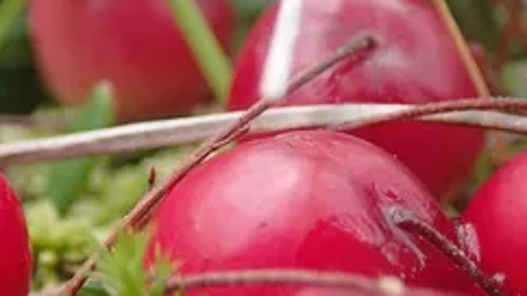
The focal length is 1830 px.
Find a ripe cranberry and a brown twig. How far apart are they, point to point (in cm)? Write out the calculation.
Ripe cranberry: pixel (295, 225), depth ~ 7.0 cm
Brown twig: pixel (207, 153), depth ~ 8.1 cm
Gap across the image ~ 0.5 cm
Depth gap = 8.1 - 7.0 = 1.1 cm
Total distance = sqrt(gap across the image**2 + depth gap**2) = sqrt(0.5**2 + 1.1**2) = 1.2 cm
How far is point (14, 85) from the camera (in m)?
0.132
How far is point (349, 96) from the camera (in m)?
0.086
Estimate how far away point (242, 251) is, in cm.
7.1
